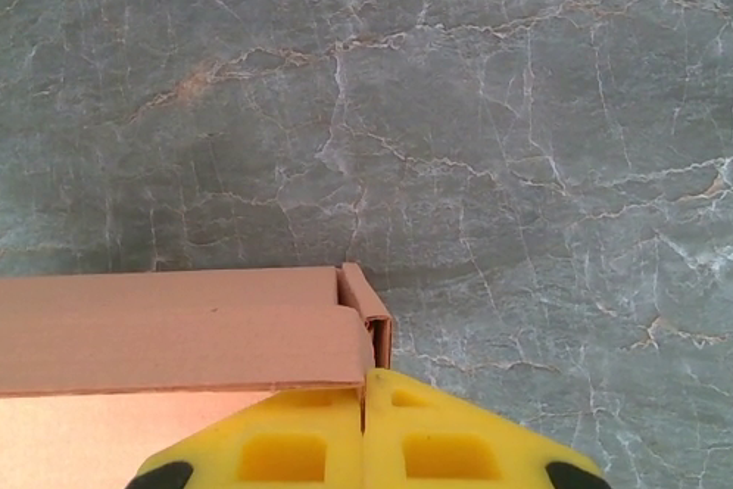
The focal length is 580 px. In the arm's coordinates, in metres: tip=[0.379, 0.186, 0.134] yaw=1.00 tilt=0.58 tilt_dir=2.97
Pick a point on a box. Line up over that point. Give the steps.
Box: pixel (39, 388)
Spot straight below the gripper: (450, 303)
Offset right in the image ≈ -0.052 m
Offset up in the image ≈ 0.003 m
Image right, in the arm's axes = (cos(yaw), sin(yaw)) = (cos(1.00), sin(1.00)) = (0.540, 0.841)
Image up, in the arm's axes = (-sin(yaw), cos(yaw)) = (-0.841, 0.540)
Move = offset right × image right + offset up × image up = -0.052 × (0.540, 0.841) + 0.003 × (-0.841, 0.540) = (-0.031, -0.042) m
Target = tip + move = (0.379, 0.186) + (-0.031, -0.042) = (0.348, 0.144) m
Distance to move = √((-0.031)² + (-0.042)²) = 0.052 m
Lined up before the move (within 0.02 m)? 0.052 ≥ 0.02, so no
